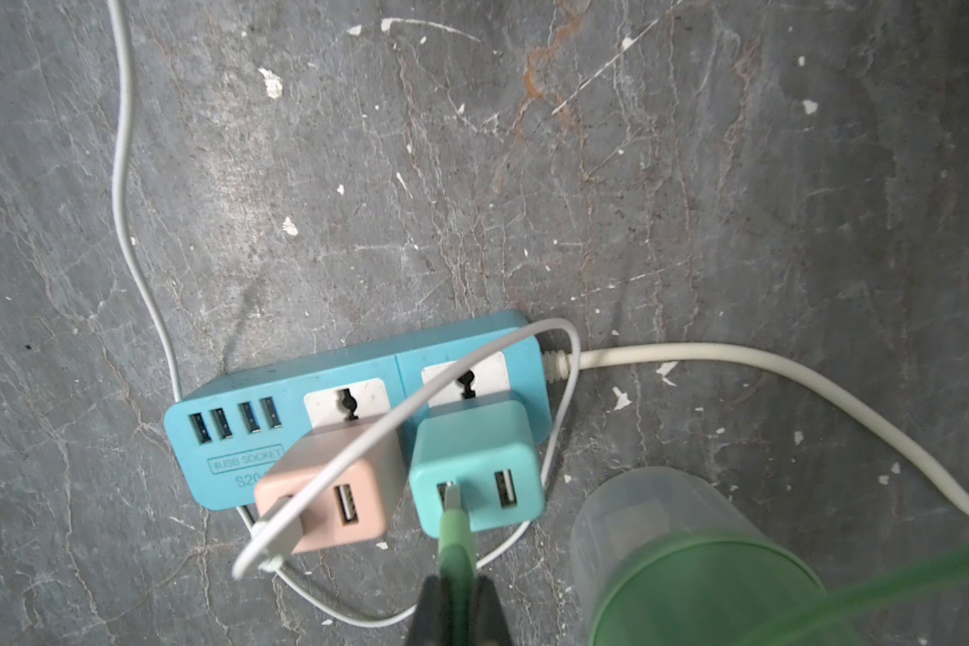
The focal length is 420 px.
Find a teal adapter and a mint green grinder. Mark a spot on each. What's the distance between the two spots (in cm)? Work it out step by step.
Teal adapter: pixel (473, 450), depth ≈ 12.9 cm
Mint green grinder: pixel (679, 576), depth ≈ 14.2 cm
Difference in the image plane ≈ 8.2 cm
Depth difference = 14.2 - 12.9 = 1.3 cm
Distance = sqrt(difference in the image plane^2 + depth difference^2) = sqrt(8.2^2 + 1.3^2) = 8.3 cm
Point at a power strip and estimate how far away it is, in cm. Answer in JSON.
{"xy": [233, 426], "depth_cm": 17.3}
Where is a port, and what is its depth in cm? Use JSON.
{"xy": [343, 489], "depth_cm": 13.0}
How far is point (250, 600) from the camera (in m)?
0.234
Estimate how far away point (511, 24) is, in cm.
16.2
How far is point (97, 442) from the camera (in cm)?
21.0
